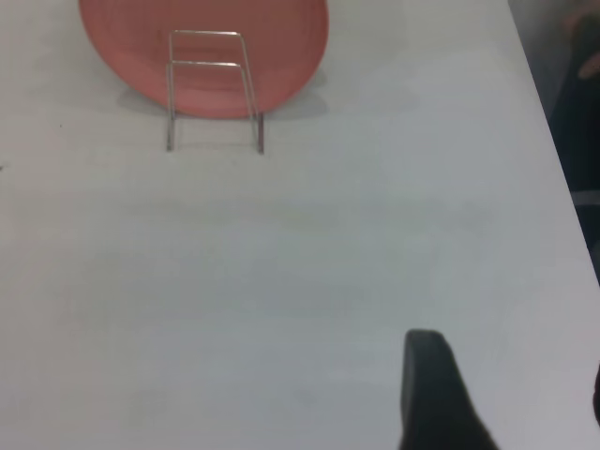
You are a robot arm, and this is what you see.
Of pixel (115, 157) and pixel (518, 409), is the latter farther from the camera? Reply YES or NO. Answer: NO.
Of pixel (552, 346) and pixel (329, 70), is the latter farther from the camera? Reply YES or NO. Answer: YES.
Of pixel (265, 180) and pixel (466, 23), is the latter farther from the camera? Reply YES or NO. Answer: YES.
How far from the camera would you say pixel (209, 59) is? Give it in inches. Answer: 21.7
